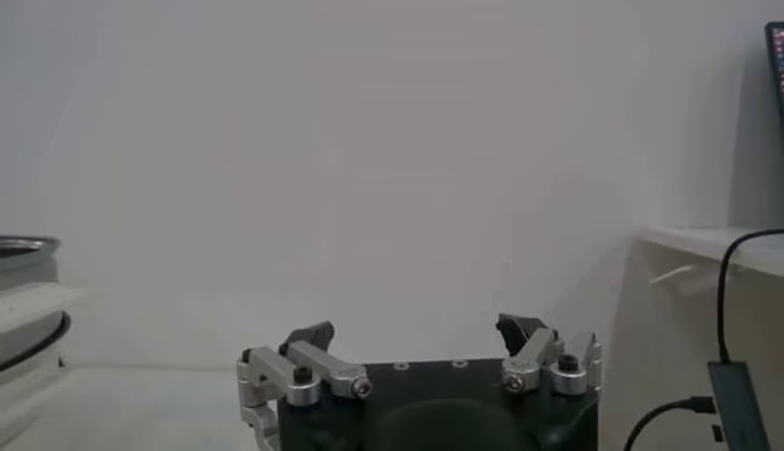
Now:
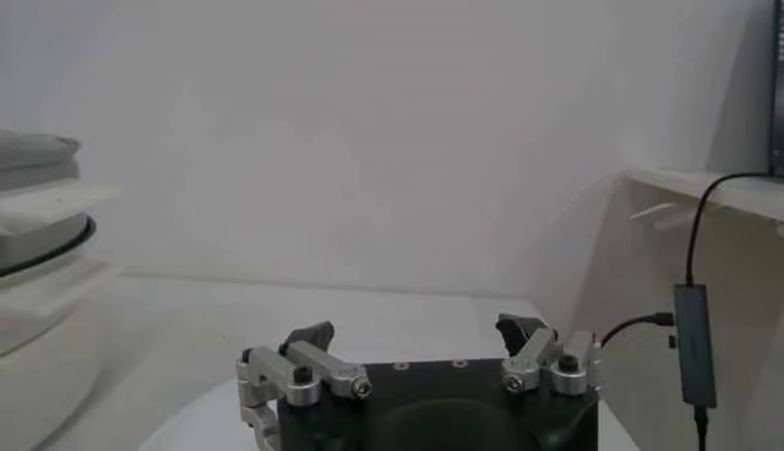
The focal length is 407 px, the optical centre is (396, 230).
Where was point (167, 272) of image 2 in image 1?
[164, 362]
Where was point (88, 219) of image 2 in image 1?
[64, 316]
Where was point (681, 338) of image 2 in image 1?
[728, 429]
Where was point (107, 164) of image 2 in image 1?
[108, 255]
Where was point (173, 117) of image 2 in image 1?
[172, 205]
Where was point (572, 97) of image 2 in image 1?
[570, 161]
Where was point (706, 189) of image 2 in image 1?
[726, 250]
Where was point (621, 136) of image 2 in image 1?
[628, 197]
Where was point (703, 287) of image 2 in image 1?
[743, 365]
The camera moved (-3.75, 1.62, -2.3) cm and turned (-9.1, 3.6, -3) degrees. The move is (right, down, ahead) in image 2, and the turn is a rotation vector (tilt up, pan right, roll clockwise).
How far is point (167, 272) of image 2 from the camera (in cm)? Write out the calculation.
In image 1: (164, 362)
Lens distortion: small
Corrected for the turn = (164, 362) rotated by (9.1, -3.6, 3) degrees = (133, 284)
Disparity in x = 133 - 167 = -34 px
Pixels from centre = 133 - 396 = -263 px
Depth = (focal length * move right - pixels from centre * move ahead) / disparity = (407 * (-3.75) - (-263) * (-2.3)) / (-34) = (-1526.25 - 604.9) / (-34) = -2131.15 / (-34) = 62.7 cm
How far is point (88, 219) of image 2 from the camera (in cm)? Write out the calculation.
In image 1: (64, 316)
Lens distortion: small
Corrected for the turn = (64, 316) rotated by (9.1, -3.6, 3) degrees = (23, 234)
Disparity in x = 23 - 88 = -65 px
Pixels from centre = 23 - 396 = -373 px
Depth = (focal length * move right - pixels from centre * move ahead) / disparity = (407 * (-3.75) - (-373) * (-2.3)) / (-65) = (-1526.25 - 857.9) / (-65) = -2384.15 / (-65) = 36.7 cm
